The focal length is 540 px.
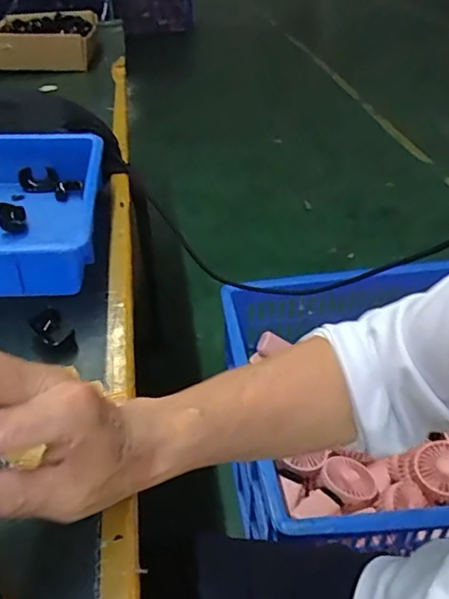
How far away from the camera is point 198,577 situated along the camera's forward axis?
0.541 m

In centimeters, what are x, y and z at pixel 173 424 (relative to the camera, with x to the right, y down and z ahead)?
(-3.1, 7.4, 32.3)

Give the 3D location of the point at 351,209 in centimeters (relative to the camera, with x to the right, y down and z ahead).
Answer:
(44.2, -32.4, 195.5)

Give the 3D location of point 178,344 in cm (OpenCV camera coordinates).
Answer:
(-12.8, 12.0, 144.4)

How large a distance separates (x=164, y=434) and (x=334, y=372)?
0.145m

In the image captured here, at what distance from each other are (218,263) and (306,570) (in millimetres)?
1147

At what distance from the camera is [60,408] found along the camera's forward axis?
0.832 feet

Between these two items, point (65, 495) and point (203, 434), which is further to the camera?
point (203, 434)

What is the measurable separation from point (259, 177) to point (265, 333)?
1291 millimetres

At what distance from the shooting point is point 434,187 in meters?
1.972

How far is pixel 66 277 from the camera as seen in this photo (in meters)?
0.463

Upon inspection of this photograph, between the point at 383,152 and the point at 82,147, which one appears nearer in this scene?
the point at 82,147

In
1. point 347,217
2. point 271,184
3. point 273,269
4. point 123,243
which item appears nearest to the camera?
point 123,243

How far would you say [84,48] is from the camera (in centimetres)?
95.8

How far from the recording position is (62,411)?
253 mm

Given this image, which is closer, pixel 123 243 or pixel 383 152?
pixel 123 243

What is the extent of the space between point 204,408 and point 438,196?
182.6 centimetres

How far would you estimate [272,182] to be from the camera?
86.32 inches

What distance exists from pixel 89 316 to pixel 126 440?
0.197 metres

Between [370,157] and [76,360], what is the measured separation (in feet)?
6.796

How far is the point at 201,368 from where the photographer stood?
4.810ft

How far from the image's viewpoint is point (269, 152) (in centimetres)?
229.6

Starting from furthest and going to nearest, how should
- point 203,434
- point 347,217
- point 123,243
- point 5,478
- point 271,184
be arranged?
point 271,184 > point 347,217 > point 123,243 > point 203,434 > point 5,478
